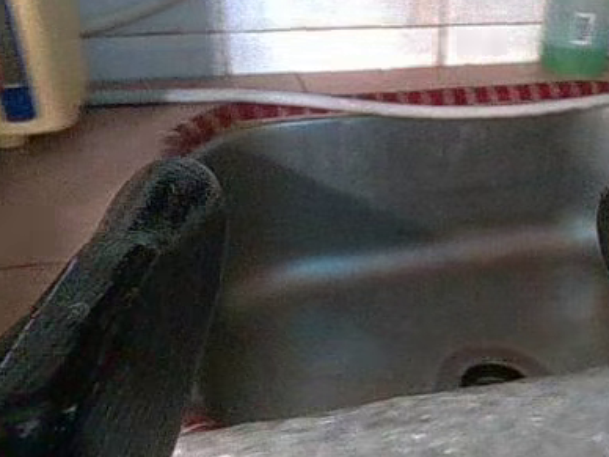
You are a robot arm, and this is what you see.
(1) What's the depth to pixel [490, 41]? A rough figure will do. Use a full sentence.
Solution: From where the picture was taken, pixel [490, 41] is about 54 cm away.
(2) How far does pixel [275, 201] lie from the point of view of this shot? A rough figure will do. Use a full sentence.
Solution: In this image, the depth of pixel [275, 201] is roughly 48 cm.
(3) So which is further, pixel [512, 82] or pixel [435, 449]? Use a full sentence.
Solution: Of the pair pixel [512, 82] and pixel [435, 449], the one farther out is pixel [512, 82].
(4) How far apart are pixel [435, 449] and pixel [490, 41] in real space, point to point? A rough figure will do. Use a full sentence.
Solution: The real-world distance between pixel [435, 449] and pixel [490, 41] is approximately 47 cm.
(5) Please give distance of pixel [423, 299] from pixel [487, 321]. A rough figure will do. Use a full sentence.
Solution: As the crow flies, pixel [423, 299] to pixel [487, 321] is 5 cm.
